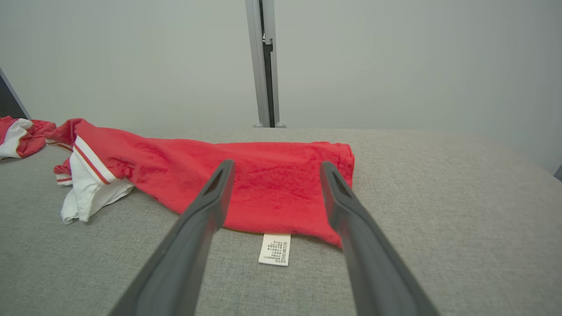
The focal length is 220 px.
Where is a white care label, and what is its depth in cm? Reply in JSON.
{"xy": [274, 255], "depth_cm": 18.5}
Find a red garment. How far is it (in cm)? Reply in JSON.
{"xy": [168, 166], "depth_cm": 25.9}
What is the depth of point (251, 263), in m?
0.18
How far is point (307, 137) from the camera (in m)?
0.39
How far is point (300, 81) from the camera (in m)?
0.66
